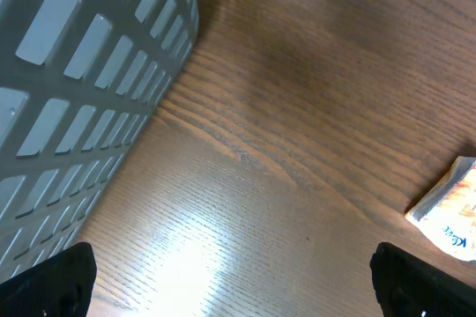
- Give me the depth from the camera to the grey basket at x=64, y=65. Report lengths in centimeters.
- ~10.3 cm.
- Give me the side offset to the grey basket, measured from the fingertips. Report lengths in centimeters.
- 5.9 cm to the left.
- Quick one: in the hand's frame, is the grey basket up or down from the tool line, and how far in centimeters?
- 5.7 cm up.
